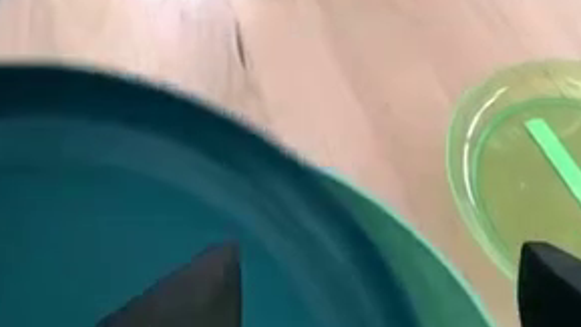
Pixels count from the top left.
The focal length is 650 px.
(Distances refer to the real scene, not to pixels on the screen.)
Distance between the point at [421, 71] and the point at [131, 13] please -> 6.1 inches
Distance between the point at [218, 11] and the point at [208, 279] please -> 11.3 inches
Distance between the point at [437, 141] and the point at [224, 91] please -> 4.2 inches
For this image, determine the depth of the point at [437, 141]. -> 12.6 inches
